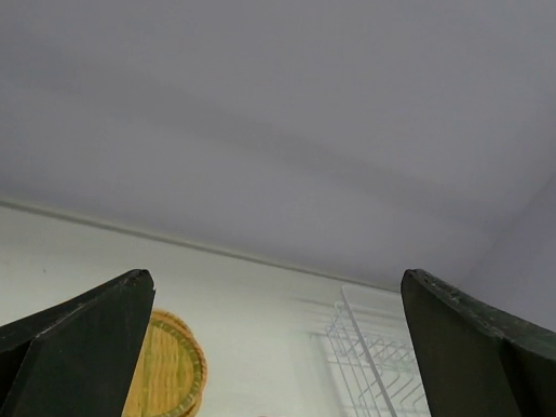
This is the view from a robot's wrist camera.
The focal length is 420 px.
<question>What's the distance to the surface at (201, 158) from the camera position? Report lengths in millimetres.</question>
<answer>798 millimetres</answer>
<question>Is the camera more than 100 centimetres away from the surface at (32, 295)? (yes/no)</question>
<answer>no</answer>
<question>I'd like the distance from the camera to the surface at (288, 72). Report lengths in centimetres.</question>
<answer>73.8 centimetres</answer>
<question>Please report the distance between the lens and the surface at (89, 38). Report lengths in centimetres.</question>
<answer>64.6 centimetres</answer>
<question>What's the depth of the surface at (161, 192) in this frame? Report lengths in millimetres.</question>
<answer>820 millimetres</answer>
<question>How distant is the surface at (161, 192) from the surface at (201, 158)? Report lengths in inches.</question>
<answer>4.1 inches</answer>
